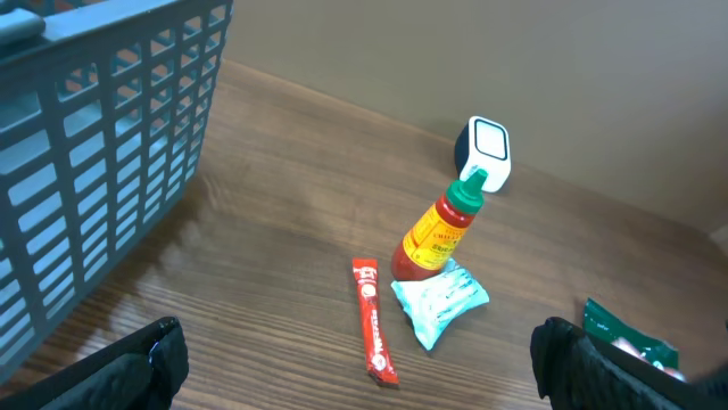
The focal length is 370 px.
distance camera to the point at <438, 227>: 41.7 centimeters.
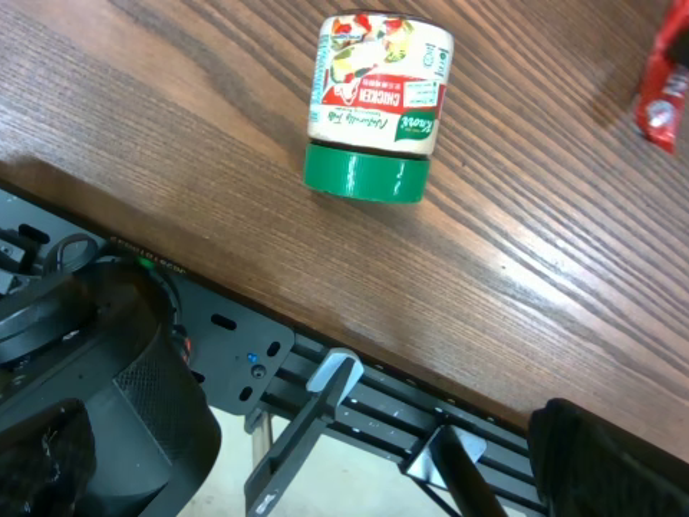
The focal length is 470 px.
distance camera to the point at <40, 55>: 23.5 centimeters.
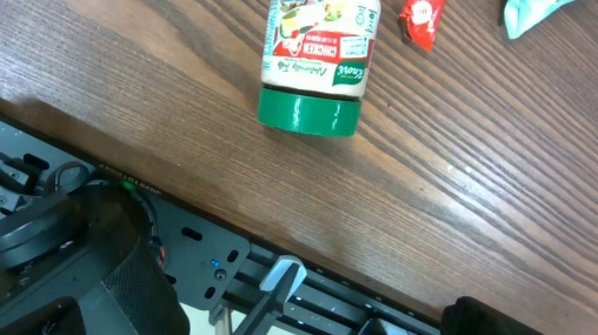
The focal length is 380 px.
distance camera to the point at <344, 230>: 32.6 centimeters.
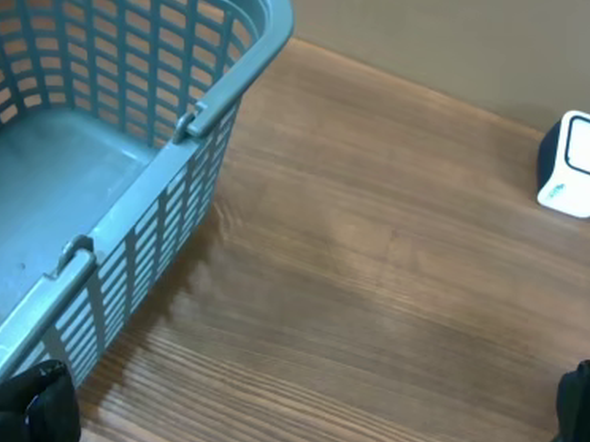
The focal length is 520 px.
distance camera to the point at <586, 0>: 61.9 centimeters.
